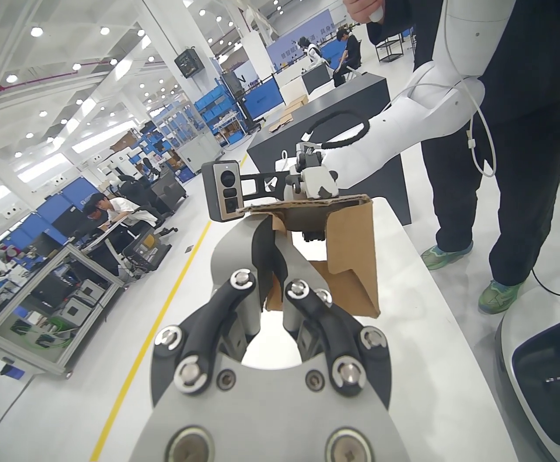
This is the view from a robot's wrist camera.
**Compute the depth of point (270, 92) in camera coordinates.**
Approx. 513.1 centimetres.

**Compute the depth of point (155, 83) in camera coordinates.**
Approx. 560.1 centimetres.

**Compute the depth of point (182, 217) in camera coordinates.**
Approx. 375.7 centimetres.

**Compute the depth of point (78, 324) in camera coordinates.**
Approx. 220.8 centimetres.

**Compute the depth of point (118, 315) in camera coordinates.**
Approx. 237.4 centimetres.

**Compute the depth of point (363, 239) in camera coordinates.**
Approx. 13.2 centimetres.

